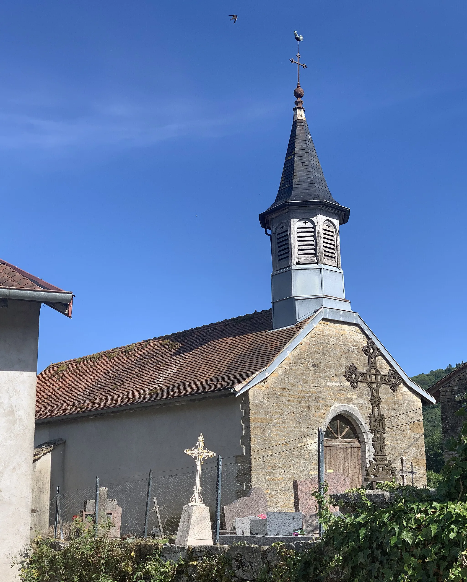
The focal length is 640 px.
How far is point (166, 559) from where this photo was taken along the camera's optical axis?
29.5 feet

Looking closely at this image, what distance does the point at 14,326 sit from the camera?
1052 cm

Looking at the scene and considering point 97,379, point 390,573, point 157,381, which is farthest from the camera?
point 97,379

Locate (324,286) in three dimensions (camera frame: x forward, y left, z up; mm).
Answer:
(16875, -2398, 129)

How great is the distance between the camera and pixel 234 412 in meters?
14.2

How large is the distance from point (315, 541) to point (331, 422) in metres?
8.83

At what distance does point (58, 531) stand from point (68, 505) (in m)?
3.58

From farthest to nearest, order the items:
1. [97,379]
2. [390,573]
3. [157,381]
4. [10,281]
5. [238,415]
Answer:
1. [97,379]
2. [157,381]
3. [238,415]
4. [10,281]
5. [390,573]

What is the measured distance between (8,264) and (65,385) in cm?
1085

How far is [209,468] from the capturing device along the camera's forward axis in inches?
571

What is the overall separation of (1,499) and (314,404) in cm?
759

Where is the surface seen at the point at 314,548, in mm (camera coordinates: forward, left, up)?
(6758, -852, -2718)

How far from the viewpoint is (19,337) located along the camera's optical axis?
1048 cm

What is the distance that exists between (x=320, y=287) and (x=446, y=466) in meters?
11.4

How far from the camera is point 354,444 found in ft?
52.1

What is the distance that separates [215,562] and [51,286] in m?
5.08

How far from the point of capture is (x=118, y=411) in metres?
16.6

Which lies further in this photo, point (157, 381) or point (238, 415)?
point (157, 381)

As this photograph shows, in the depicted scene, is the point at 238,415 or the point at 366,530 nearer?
the point at 366,530

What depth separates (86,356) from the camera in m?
23.2

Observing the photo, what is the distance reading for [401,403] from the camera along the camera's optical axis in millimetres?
17031

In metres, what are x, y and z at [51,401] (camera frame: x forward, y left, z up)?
(20.52, 5.84, -3.55)

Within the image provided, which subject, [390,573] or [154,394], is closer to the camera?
[390,573]
